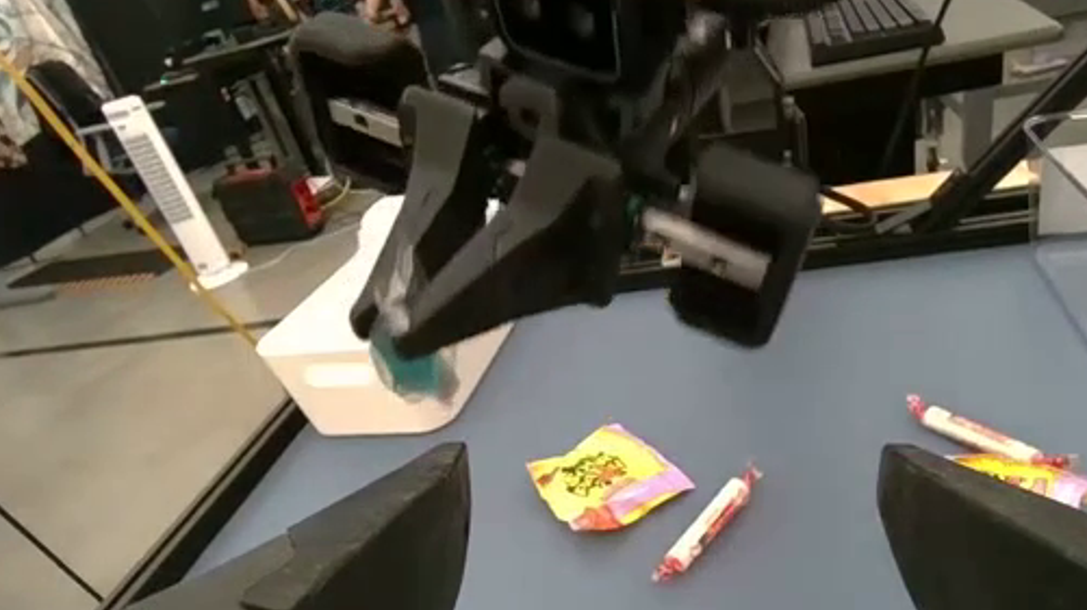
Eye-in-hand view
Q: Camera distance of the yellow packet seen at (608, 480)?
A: 16.2 inches
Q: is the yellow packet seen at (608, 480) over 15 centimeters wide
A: no
